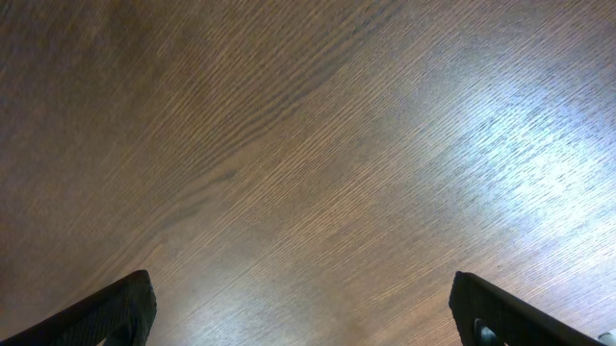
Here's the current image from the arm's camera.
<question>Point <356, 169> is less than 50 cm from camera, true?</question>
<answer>Yep.</answer>
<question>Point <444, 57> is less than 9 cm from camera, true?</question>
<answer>Nope.</answer>
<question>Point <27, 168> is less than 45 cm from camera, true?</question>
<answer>Yep.</answer>
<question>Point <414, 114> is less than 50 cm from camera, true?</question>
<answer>Yep.</answer>
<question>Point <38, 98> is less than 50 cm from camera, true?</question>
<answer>Yep.</answer>
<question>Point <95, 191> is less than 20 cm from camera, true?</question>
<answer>Nope.</answer>
